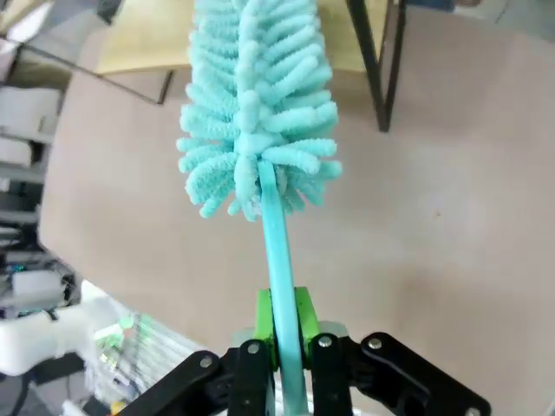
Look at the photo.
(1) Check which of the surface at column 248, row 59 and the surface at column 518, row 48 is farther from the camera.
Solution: the surface at column 518, row 48
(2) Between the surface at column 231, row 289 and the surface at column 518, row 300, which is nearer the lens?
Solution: the surface at column 518, row 300
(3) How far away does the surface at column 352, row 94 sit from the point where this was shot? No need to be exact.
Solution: 40 centimeters
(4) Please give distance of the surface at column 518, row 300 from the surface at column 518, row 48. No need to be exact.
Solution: 35 centimeters
